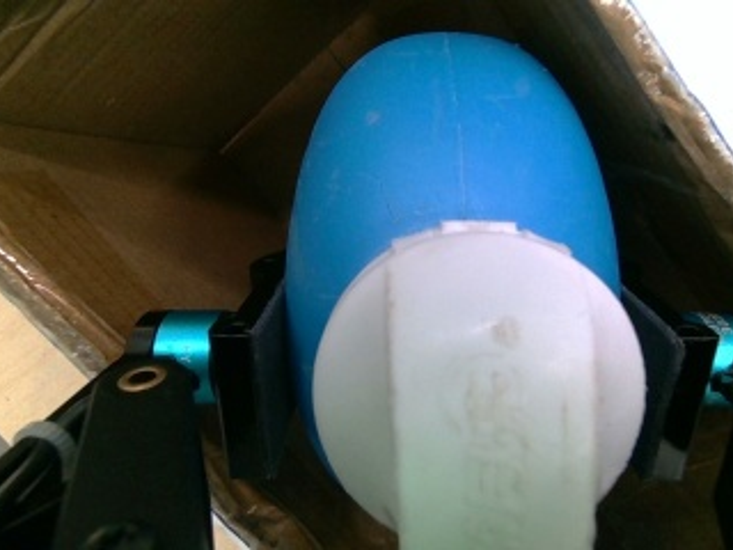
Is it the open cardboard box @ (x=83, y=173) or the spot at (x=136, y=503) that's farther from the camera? open cardboard box @ (x=83, y=173)
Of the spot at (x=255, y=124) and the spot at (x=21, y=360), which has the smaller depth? spot at (x=255, y=124)
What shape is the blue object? A rounded, elongated oval
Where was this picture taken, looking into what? An open cardboard box
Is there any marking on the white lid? Yes, there is faint raised lettering along the raised band of the white lid.
